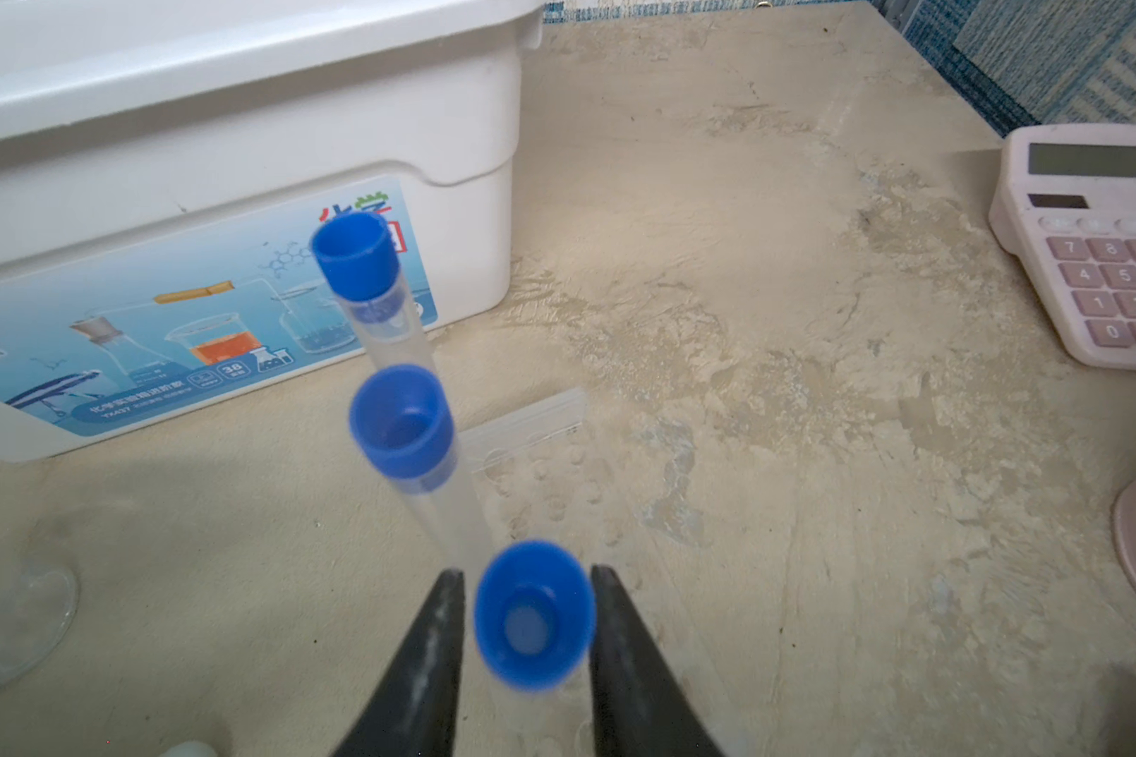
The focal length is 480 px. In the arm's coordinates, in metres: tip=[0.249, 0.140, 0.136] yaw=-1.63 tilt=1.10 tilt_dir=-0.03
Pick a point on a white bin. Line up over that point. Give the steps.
White bin: pixel (142, 87)
Spot straight below the gripper: (522, 603)
Error right in the picture ≈ -0.094 m
Error up in the picture ≈ 0.103 m
Picture right, in the arm's axes = (cos(yaw), sin(yaw)) = (cos(-1.63), sin(-1.63)) = (-0.059, -0.998)
Picture up, in the arm's axes = (-sin(yaw), cos(yaw)) = (0.998, -0.059)
Move = error right × picture right + error up × picture up = -0.094 × (-0.059, -0.998) + 0.103 × (0.998, -0.059) = (0.108, 0.088) m
New position = tip + move = (0.249, 0.140) + (0.108, 0.088) = (0.357, 0.228) m
Distance to move = √(0.108² + 0.088²) = 0.139 m
Lined up before moving (within 0.02 m)? 0.139 ≥ 0.02, so no
